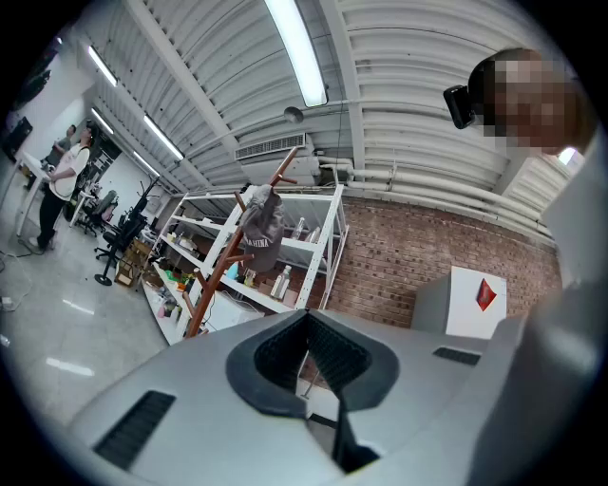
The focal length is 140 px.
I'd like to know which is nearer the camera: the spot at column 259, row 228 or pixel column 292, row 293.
the spot at column 259, row 228

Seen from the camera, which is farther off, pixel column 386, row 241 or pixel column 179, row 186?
pixel column 179, row 186

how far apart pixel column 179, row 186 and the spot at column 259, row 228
6.18 meters

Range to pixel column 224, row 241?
1.26 meters

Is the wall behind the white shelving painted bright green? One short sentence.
No, it's a brownish brick wall.

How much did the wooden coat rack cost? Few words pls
Can't tell from a photo.

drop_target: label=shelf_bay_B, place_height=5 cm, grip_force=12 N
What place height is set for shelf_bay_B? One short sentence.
The place height for shelf_bay_B is 5 cm.

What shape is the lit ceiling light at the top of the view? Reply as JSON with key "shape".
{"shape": "long rectangle"}

